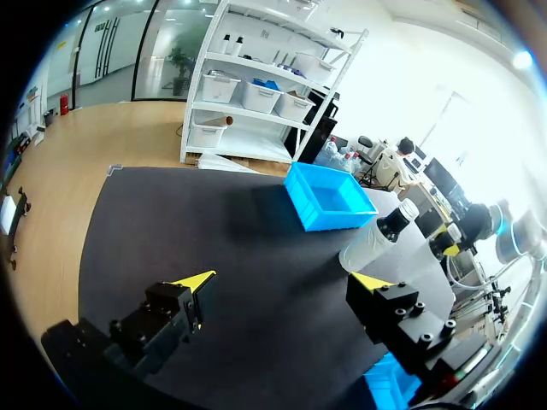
### distance from camera to the table near (214, 231) in m? Just the number.
0.311

### quick q: the spot at (268, 114) under 0.6 m from the cam? Return a boolean.
false

### Of the spot at (157, 118) and the spot at (318, 320), which one is farther from the camera?
spot at (157, 118)

### Next, the distance between the table near (214, 231) and the spot at (157, 118). [m] Just the number.
2.413

